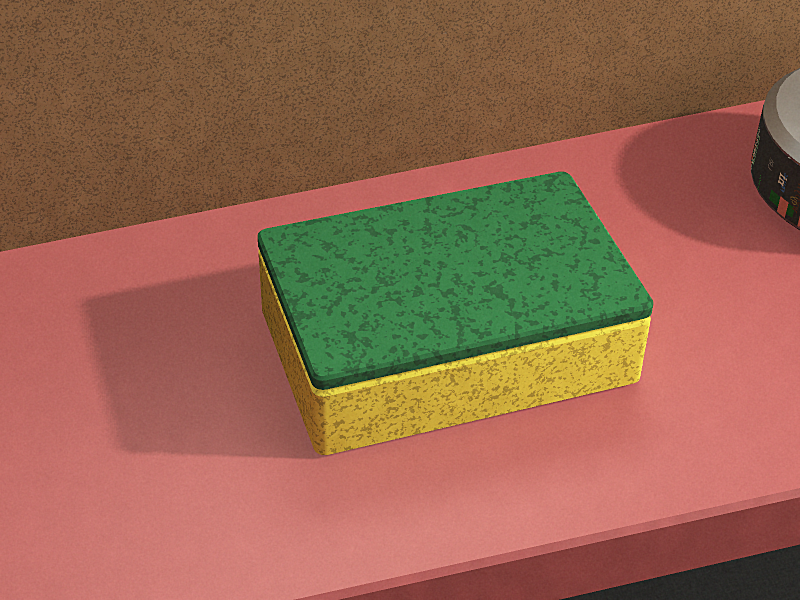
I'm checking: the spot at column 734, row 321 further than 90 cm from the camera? no
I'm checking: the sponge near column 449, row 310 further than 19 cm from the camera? yes
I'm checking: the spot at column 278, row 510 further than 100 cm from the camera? no
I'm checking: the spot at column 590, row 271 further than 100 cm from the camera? no
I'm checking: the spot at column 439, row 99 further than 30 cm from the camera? yes
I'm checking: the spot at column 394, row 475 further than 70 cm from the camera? no
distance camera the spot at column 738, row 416 48.9 cm
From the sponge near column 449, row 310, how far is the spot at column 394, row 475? 5.5 cm
